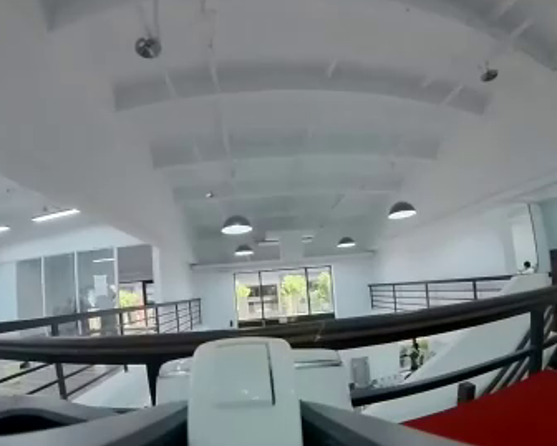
camera depth of point 159,148: 411 centimetres.
depth difference (point 209,282 farther than point 153,204): 238 centimetres.
farther of point 460,227 and point 403,87: Point 460,227.
point 256,274 to point 159,148 straight line: 403 centimetres.
depth of point 398,77: 313 centimetres.
point 256,274 z-depth: 670 centimetres.
straight-line distance point 153,204 to point 460,227: 576 centimetres.
distance between point 398,77 and point 403,87: 20 centimetres.
